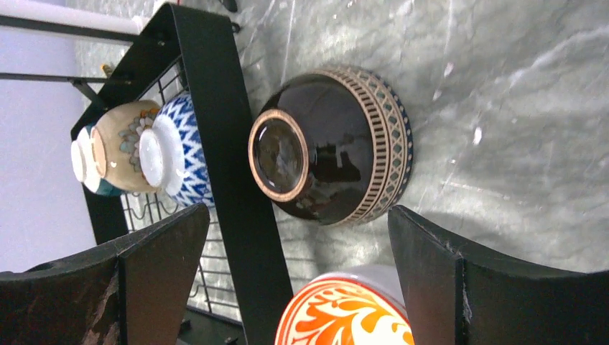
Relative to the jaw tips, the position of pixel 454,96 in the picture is higher.
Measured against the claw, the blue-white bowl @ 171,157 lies left.
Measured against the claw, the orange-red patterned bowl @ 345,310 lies right.
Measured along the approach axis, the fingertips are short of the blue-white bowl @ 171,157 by 8.5 centimeters.
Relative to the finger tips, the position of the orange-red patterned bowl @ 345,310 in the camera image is lower.
